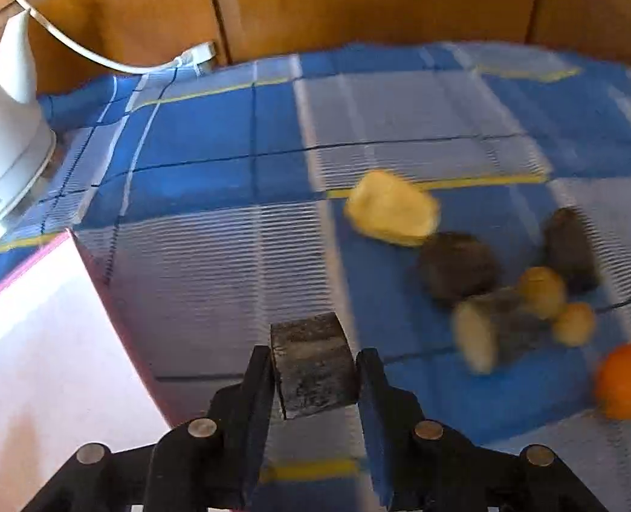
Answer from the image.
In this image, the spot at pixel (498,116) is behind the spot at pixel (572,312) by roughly 0.120 m.
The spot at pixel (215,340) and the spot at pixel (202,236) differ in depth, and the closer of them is the spot at pixel (215,340).
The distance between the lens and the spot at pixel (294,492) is 0.132 m.
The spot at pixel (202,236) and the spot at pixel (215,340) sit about 0.067 m from each other.
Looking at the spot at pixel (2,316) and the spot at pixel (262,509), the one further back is the spot at pixel (2,316).
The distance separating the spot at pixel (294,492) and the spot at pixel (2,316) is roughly 0.204 m.
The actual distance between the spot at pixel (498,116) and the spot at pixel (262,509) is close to 0.322 m.
